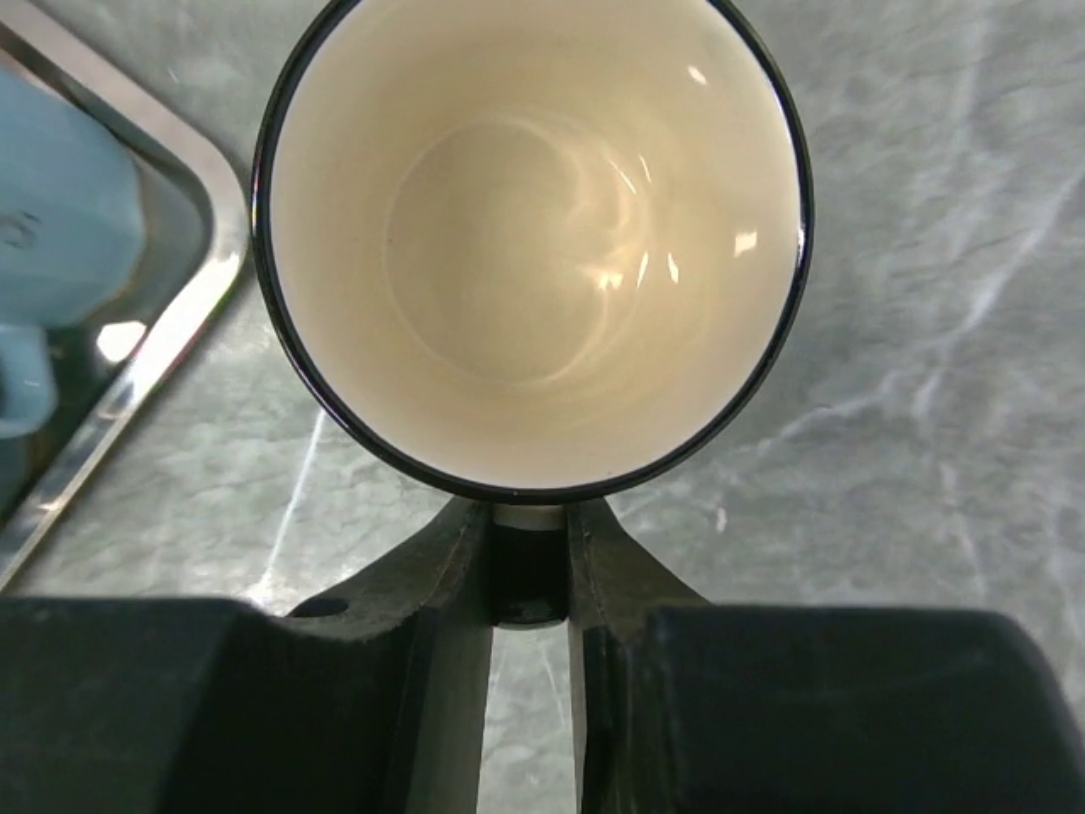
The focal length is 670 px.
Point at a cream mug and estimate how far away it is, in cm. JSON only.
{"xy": [534, 238], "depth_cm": 12.8}
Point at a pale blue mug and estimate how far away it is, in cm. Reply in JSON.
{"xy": [51, 223], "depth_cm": 19.5}
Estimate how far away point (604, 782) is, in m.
0.063
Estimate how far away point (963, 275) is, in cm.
25.3
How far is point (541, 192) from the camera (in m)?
0.126
